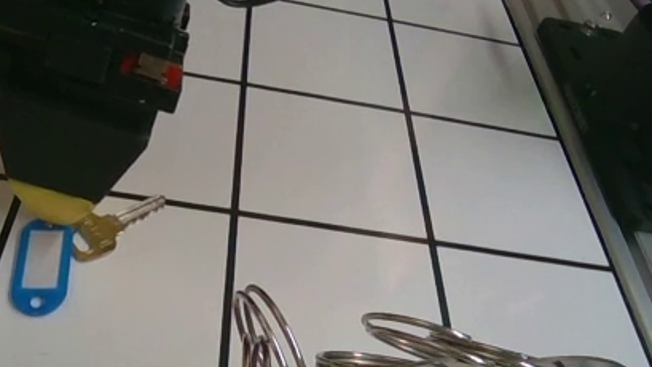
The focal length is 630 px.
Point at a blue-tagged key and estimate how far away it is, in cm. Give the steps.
Location: (37, 300)
Edges: (14, 264), (69, 273)
Apparent size = √((69 - 14)² + (273 - 264)²) = 56 px
Real size ≈ 2.3 cm
Distance = focal length · real size / apparent size = 630 · 2.3 / 56 = 25.9 cm
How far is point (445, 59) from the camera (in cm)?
42.3
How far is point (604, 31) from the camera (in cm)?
47.2
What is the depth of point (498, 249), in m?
0.320
